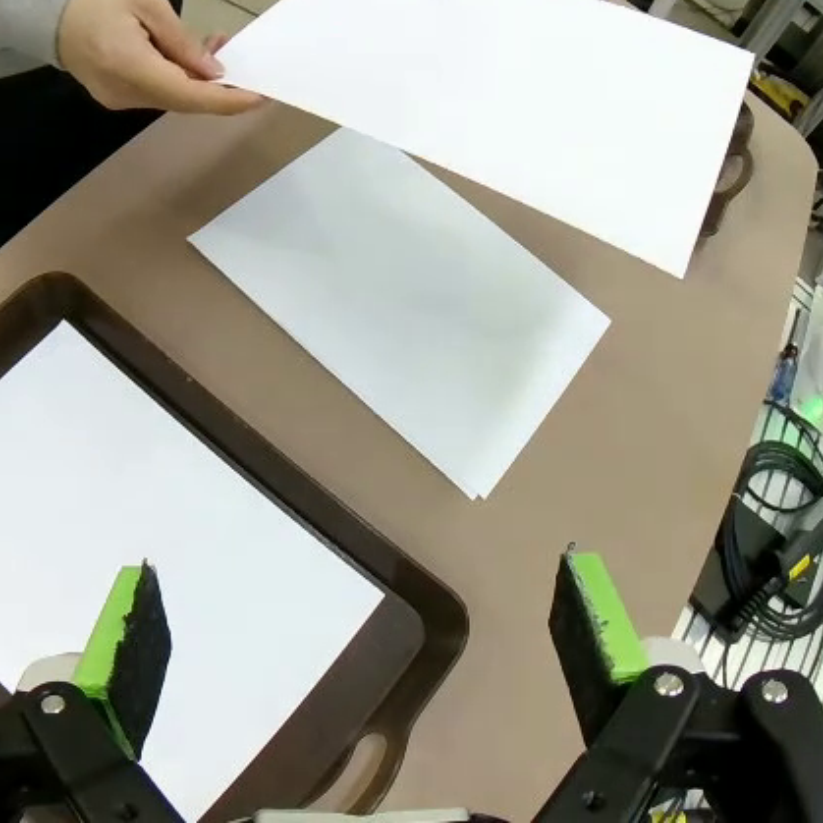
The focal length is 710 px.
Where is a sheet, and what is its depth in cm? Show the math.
Location: (431, 313)
Endpoints: (277, 174), (545, 413)
Apparent span = sqrt((545 - 277)**2 + (413 - 174)**2) = 359 px
Physical span ~ 29.6 cm
Distance from the camera = focal length * physical span / apparent span = 710 * 29.6 / 359 = 58.5 cm
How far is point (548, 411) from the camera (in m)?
0.543
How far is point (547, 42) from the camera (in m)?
0.392
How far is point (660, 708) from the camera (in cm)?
8.2
